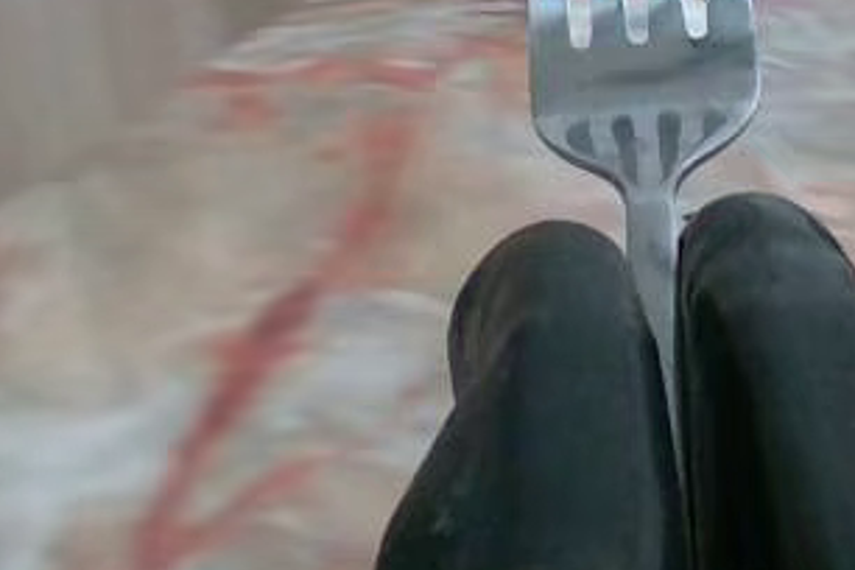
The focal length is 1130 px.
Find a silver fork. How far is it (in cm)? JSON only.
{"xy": [632, 110], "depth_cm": 11.3}
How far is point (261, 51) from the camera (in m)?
0.575
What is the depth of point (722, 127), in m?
0.114
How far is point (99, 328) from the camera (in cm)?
33.8
